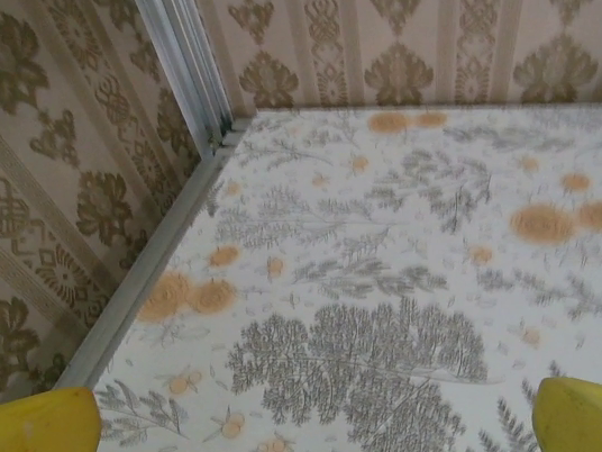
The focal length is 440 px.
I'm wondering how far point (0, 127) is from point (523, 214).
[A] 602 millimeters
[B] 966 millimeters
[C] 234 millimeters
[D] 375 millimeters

[D]

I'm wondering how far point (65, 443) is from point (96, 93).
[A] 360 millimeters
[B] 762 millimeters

[A]

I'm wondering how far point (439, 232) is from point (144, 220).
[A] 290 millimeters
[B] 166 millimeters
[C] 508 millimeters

[A]

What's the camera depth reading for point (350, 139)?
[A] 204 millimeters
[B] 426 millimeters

[B]

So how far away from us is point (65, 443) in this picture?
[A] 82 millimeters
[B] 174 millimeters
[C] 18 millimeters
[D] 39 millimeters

[A]

